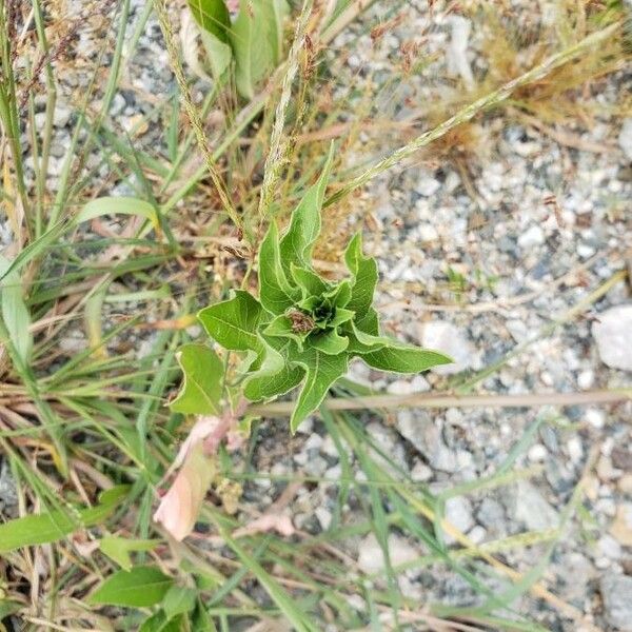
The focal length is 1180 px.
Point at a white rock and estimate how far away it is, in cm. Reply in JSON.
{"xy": [377, 556], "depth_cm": 73.9}
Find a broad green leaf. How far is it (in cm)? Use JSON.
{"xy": [304, 223], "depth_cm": 52.3}
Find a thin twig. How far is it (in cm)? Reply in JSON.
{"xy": [453, 400], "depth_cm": 71.4}
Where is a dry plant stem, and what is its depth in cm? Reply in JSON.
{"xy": [475, 111], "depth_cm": 49.4}
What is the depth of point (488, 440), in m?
0.757
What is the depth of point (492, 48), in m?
0.774
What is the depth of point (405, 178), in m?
0.788
